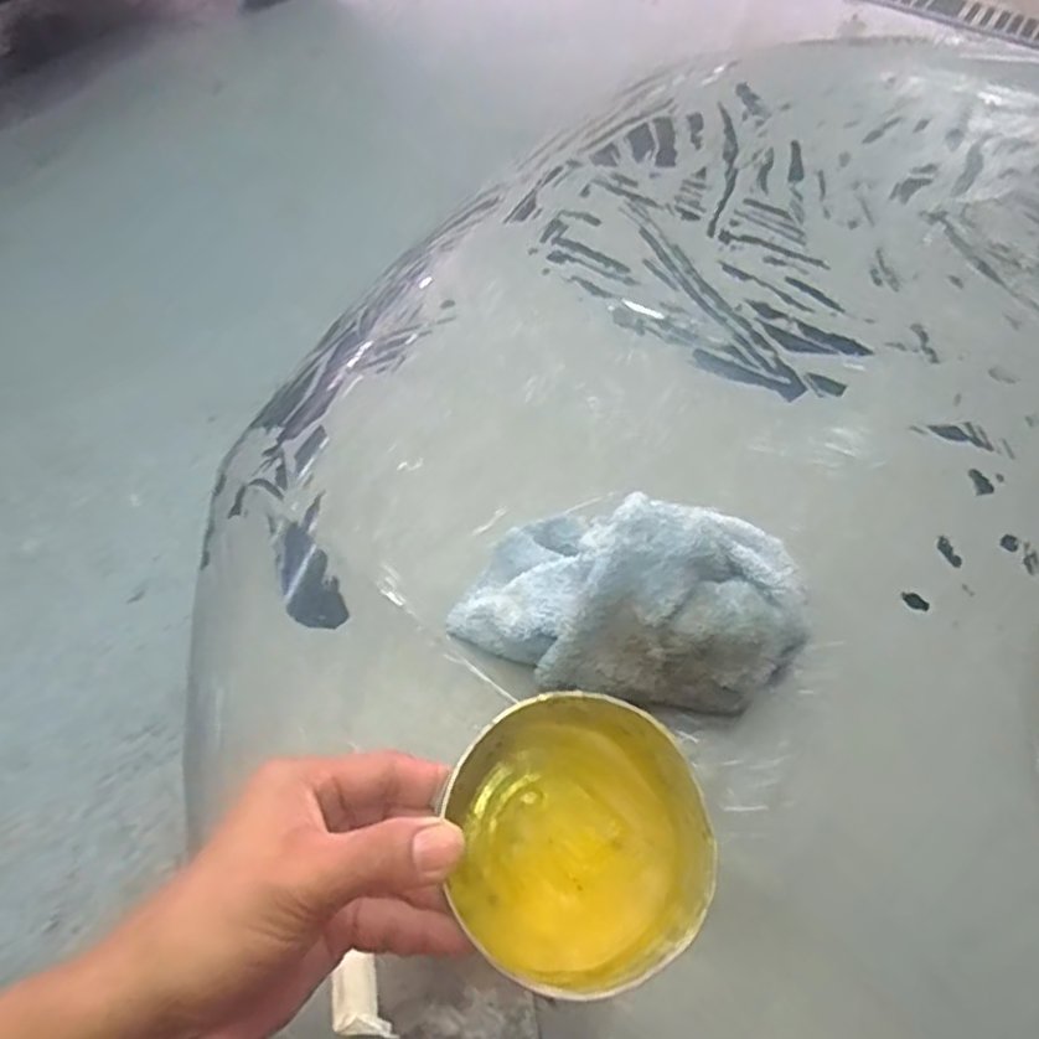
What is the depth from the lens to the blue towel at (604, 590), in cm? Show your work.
Opposite edges: (472, 585), (807, 640)
Physical size across the view: about 19.7 cm
Apparent size = sqrt((807 - 472)^2 + (640 - 585)^2) = 339 px
Focal length: about 810 px
Depth = focal length * physical size / apparent size = 810 * 19.7 / 339 = 47.1 cm
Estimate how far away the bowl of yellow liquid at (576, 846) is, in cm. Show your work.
Opposite edges: (576, 691), (576, 1002)
Physical size across the view: about 12.1 cm
Apparent size = 1002 - 691 = 311 px
Depth = focal length * physical size / apparent size = 810 * 12.1 / 311 = 31.5 cm
